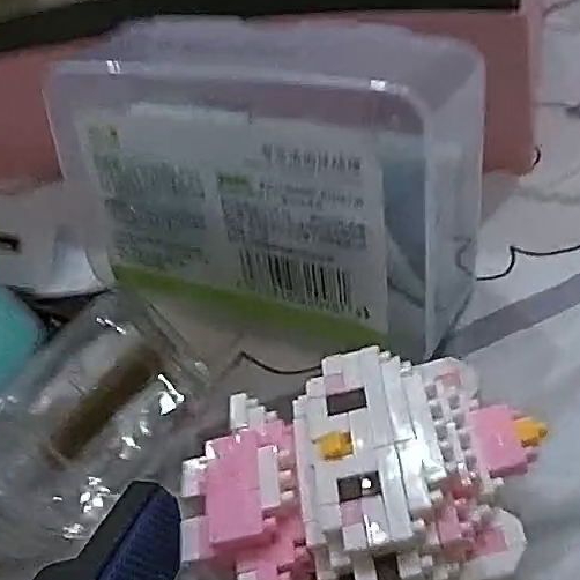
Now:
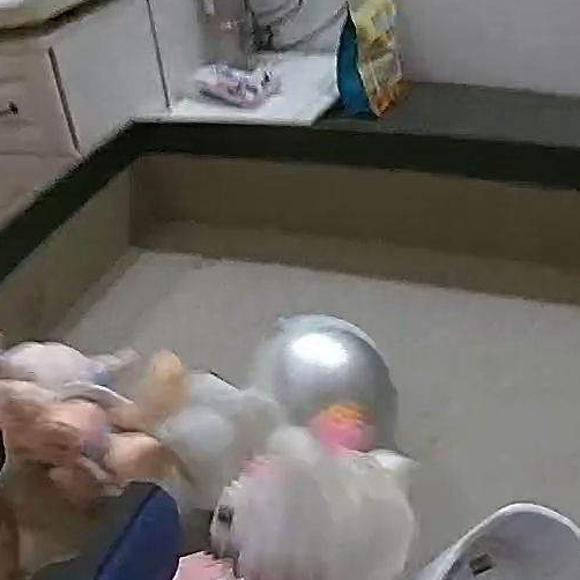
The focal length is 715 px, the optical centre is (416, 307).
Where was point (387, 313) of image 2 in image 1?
out of view
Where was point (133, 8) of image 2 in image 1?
out of view
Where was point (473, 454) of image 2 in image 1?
out of view
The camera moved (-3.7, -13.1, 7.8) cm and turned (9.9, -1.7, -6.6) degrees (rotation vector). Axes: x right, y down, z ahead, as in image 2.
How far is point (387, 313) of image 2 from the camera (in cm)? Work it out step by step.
In image 1: out of view, so can't triangulate
Estimated depth ≈ 26.5 cm
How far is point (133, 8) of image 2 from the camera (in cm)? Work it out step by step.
In image 1: out of view, so can't triangulate
Estimated depth ≈ 102.2 cm
